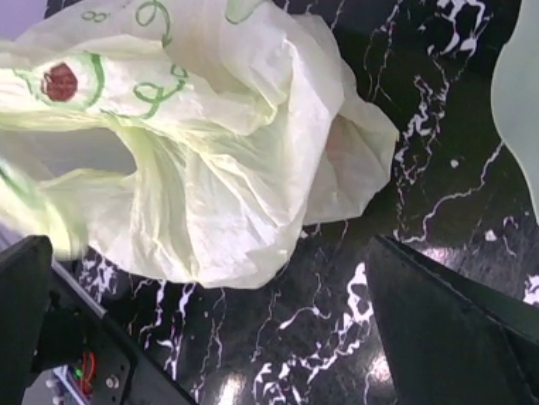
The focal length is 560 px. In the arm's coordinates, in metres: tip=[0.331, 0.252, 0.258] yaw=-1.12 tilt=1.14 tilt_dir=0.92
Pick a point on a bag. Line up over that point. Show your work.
Bag: at (169, 128)
Going straight down, the gripper lands at: (509, 229)
Error right in the image ≈ -0.080 m
Error up in the image ≈ 0.049 m
Image right, in the arm's axes = (cos(yaw), sin(yaw)) = (cos(-1.12), sin(-1.12)) = (0.436, -0.900)
Image up, in the arm's axes = (-sin(yaw), cos(yaw)) = (0.900, 0.436)
Move = error right · image right + error up · image up = -0.080 · (0.436, -0.900) + 0.049 · (0.900, 0.436) = (0.009, 0.093) m
Goal = tip + move = (0.331, 0.252) + (0.009, 0.093) = (0.340, 0.345) m
Length of the move = √(0.009² + 0.093²) = 0.093 m
Already lined up (within 0.02 m)? 0.093 ≥ 0.02, so no
